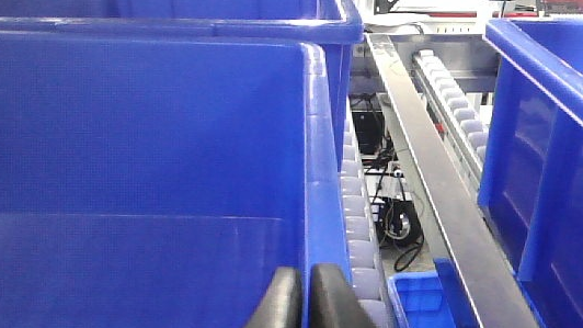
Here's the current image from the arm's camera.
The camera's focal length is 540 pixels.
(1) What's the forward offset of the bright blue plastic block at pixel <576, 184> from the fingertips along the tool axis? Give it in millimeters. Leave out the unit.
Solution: 197
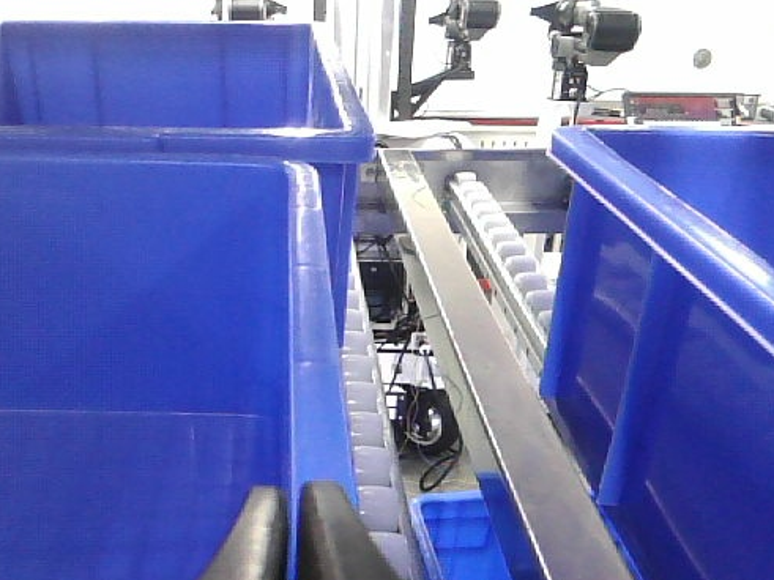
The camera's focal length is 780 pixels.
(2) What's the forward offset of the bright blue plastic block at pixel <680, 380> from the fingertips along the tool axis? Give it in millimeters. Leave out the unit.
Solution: 196
